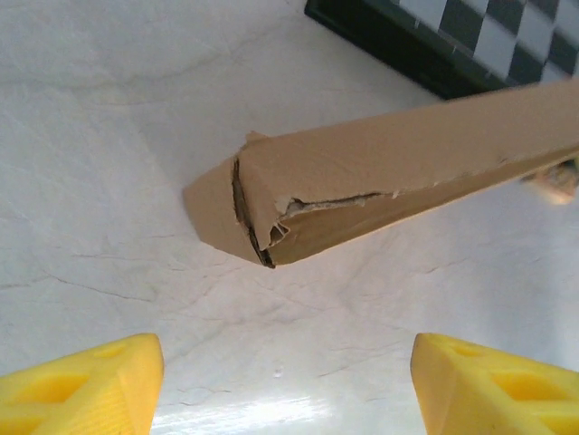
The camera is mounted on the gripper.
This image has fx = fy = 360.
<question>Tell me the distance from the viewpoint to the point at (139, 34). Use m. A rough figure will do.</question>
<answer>0.24 m.</answer>
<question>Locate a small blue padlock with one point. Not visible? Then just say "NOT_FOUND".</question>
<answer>NOT_FOUND</answer>
